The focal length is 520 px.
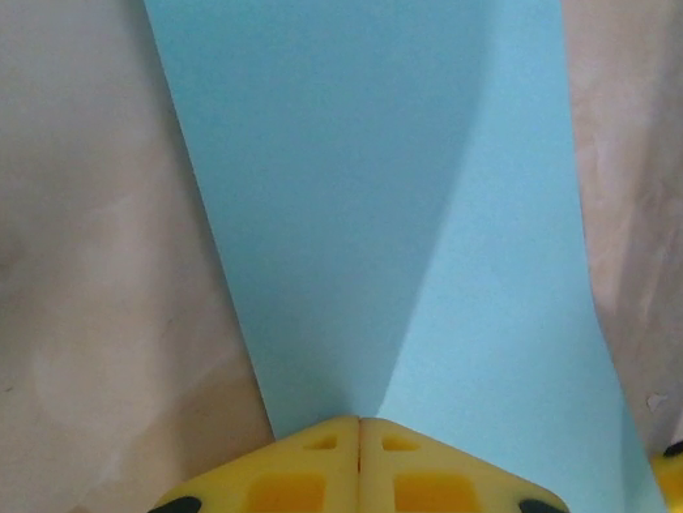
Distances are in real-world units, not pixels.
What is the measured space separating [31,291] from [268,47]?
0.159ft

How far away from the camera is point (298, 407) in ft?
0.289

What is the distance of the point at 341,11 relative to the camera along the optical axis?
0.087 metres

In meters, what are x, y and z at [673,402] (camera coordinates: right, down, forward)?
(0.119, 0.053, 0.180)

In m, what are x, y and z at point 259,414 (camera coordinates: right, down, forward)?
(-0.013, 0.026, 0.084)

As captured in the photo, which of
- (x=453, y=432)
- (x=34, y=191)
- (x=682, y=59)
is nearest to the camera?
(x=34, y=191)

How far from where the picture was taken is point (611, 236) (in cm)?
14.6

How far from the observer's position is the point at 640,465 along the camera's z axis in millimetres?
164

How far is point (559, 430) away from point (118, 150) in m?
0.128

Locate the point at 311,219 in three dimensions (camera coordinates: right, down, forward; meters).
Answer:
(-0.005, -0.006, 0.087)

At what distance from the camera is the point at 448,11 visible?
101 mm

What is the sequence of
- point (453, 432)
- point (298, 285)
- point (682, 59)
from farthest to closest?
point (682, 59) → point (453, 432) → point (298, 285)

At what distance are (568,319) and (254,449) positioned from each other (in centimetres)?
9.2

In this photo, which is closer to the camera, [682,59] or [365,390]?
[365,390]

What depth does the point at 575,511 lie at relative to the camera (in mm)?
144

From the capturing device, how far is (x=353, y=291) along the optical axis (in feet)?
0.306

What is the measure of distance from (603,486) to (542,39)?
0.130 metres

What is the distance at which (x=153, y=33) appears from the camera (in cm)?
7.0

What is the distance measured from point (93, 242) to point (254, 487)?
0.129 ft

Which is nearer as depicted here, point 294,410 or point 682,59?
point 294,410

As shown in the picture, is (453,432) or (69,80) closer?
(69,80)

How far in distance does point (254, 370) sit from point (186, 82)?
45mm

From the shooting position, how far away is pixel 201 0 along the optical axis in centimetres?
7.3
